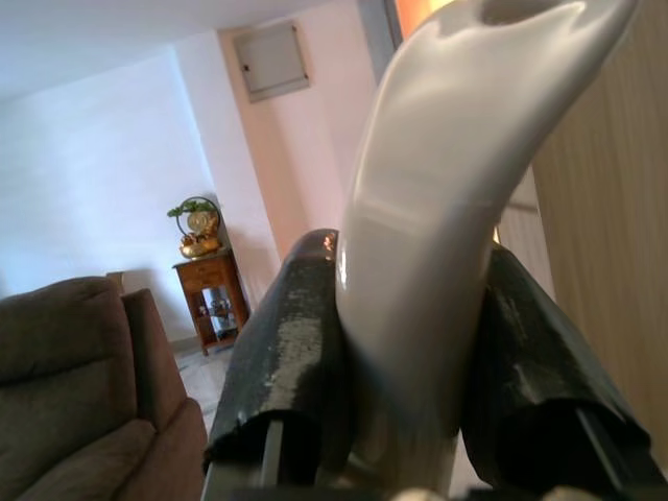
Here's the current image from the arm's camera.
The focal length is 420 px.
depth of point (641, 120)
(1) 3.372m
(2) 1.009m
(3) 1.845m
(2)
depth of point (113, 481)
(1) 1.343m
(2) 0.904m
(2)
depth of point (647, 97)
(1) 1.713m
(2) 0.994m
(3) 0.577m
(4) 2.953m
(2)
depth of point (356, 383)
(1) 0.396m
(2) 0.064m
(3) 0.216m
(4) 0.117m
(2)
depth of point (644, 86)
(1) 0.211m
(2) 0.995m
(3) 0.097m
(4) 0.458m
(2)
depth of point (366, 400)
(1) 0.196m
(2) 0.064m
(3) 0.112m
(2)
